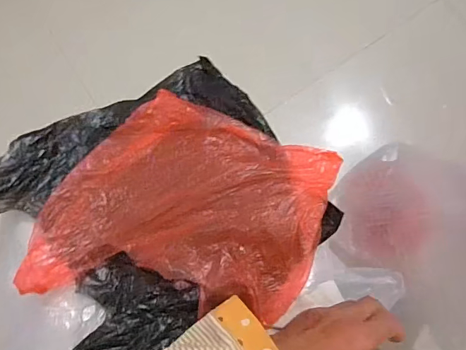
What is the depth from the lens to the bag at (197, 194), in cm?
40.0
